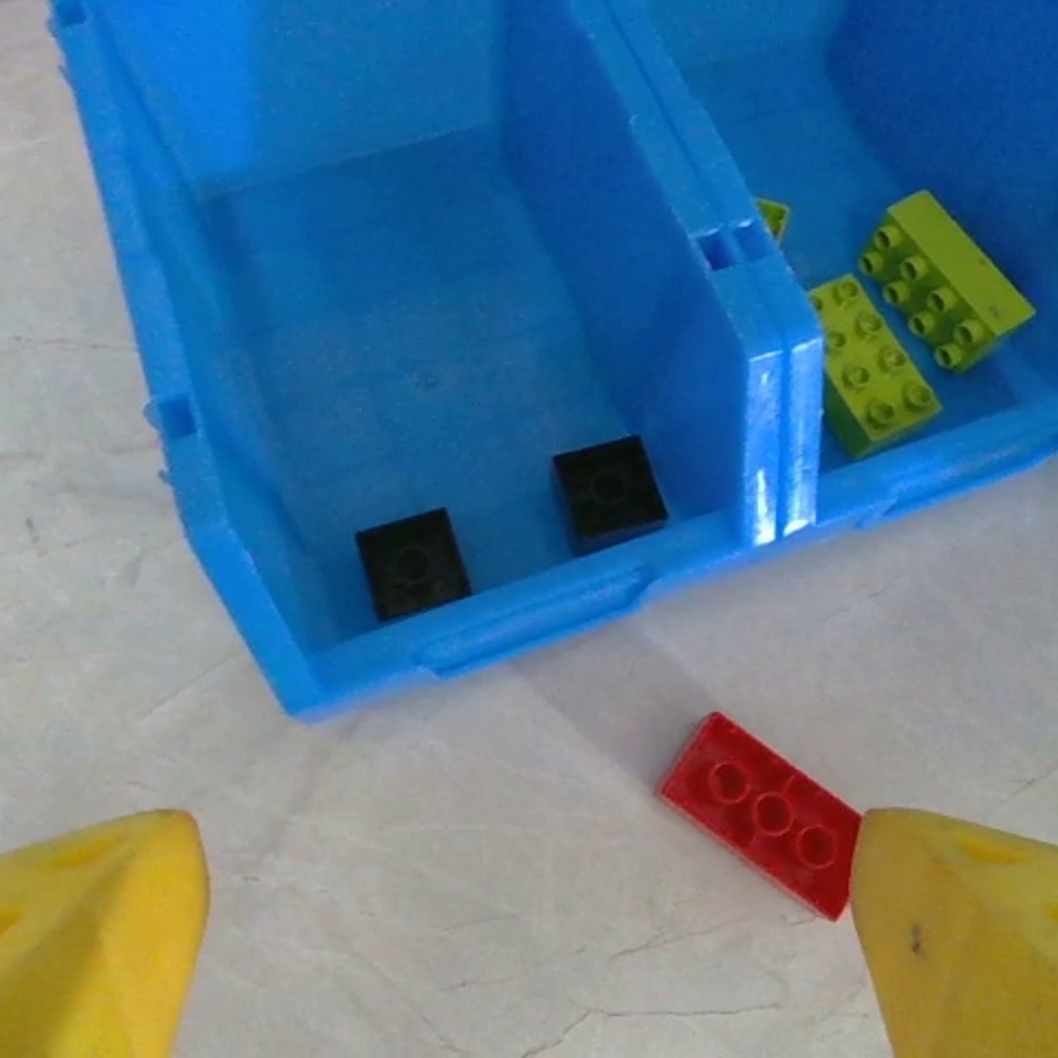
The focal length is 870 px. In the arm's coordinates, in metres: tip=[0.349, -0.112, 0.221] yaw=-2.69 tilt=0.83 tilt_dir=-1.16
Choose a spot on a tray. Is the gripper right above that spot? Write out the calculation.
Tray: pixel (492, 640)
Going straight down, the gripper lands at: (497, 866)
Offset right in the picture ≈ -0.002 m
Offset up in the picture ≈ 0.064 m
Picture right, in the arm's axes = (cos(yaw), sin(yaw)) = (cos(-2.69), sin(-2.69)) = (-0.900, -0.436)
Picture up, in the arm's axes = (-sin(yaw), cos(yaw)) = (0.436, -0.900)
Move = offset right × picture right + offset up × picture up = -0.002 × (-0.900, -0.436) + 0.064 × (0.436, -0.900) = (0.030, -0.057) m
New position = tip + move = (0.349, -0.112) + (0.030, -0.057) = (0.379, -0.169) m
Length of the move = √(0.030² + (-0.057)²) = 0.064 m
Lined up (within 0.02 m)? 0.064 ≥ 0.02, so no
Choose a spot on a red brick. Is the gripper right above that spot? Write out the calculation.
Red brick: pixel (759, 785)
Going straight down, the gripper lands at: (497, 866)
Offset right in the picture ≈ 0.082 m
Offset up in the picture ≈ 0.024 m
Picture right, in the arm's axes = (cos(yaw), sin(yaw)) = (cos(-2.69), sin(-2.69)) = (-0.900, -0.436)
Picture up, in the arm's axes = (-sin(yaw), cos(yaw)) = (0.436, -0.900)
Move = offset right × picture right + offset up × picture up = 0.082 × (-0.900, -0.436) + 0.024 × (0.436, -0.900) = (-0.063, -0.057) m
New position = tip + move = (0.349, -0.112) + (-0.063, -0.057) = (0.286, -0.169) m
Length of the move = √((-0.063)² + (-0.057)²) = 0.085 m
Lined up (within 0.02 m)? 0.085 ≥ 0.02, so no
